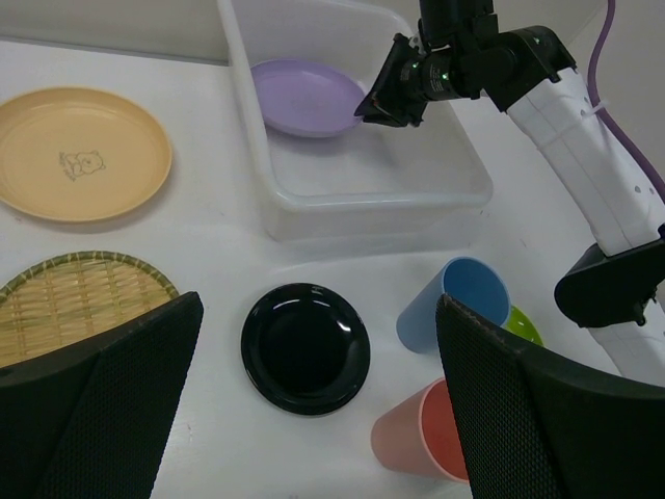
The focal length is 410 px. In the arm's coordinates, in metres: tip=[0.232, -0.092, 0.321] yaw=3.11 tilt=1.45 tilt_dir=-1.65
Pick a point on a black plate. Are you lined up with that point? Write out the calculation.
Black plate: pixel (306, 342)
Where the gripper would land if it went straight down: (217, 429)
Offset right in the picture ≈ 0.083 m
Offset up in the picture ≈ 0.096 m
Picture right, in the arm's axes = (cos(yaw), sin(yaw)) = (cos(3.11), sin(3.11)) = (-1.000, 0.032)
Picture up, in the arm's axes = (-sin(yaw), cos(yaw)) = (-0.032, -1.000)
Move = offset right · picture right + offset up · picture up = 0.083 · (-1.000, 0.032) + 0.096 · (-0.032, -1.000) = (-0.086, -0.093) m
Goal = tip + move = (0.232, -0.092) + (-0.086, -0.093) = (0.146, -0.185) m
Distance to move = √((-0.086)² + (-0.093)²) = 0.127 m
Lined up (within 0.02 m)? 0.127 ≥ 0.02, so no
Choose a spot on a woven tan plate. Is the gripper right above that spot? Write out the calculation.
Woven tan plate: pixel (73, 296)
Where the gripper would land if it went straight down: (217, 429)
Offset right in the picture ≈ -0.160 m
Offset up in the picture ≈ 0.110 m
Picture right, in the arm's axes = (cos(yaw), sin(yaw)) = (cos(3.11), sin(3.11)) = (-1.000, 0.032)
Picture up, in the arm's axes = (-sin(yaw), cos(yaw)) = (-0.032, -1.000)
Move = offset right · picture right + offset up · picture up = -0.160 · (-1.000, 0.032) + 0.110 · (-0.032, -1.000) = (0.156, -0.115) m
Goal = tip + move = (0.232, -0.092) + (0.156, -0.115) = (0.388, -0.207) m
Distance to move = √(0.156² + (-0.115)²) = 0.194 m
Lined up (within 0.02 m)? 0.194 ≥ 0.02, so no
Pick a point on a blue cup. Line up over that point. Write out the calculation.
Blue cup: pixel (468, 280)
Where the gripper would land if it went straight down: (217, 429)
Offset right in the picture ≈ 0.247 m
Offset up in the picture ≈ 0.159 m
Picture right, in the arm's axes = (cos(yaw), sin(yaw)) = (cos(3.11), sin(3.11)) = (-1.000, 0.032)
Picture up, in the arm's axes = (-sin(yaw), cos(yaw)) = (-0.032, -1.000)
Move = offset right · picture right + offset up · picture up = 0.247 · (-1.000, 0.032) + 0.159 · (-0.032, -1.000) = (-0.252, -0.151) m
Goal = tip + move = (0.232, -0.092) + (-0.252, -0.151) = (-0.020, -0.243) m
Distance to move = √((-0.252)² + (-0.151)²) = 0.294 m
Lined up before the move (within 0.02 m)? 0.294 ≥ 0.02, so no
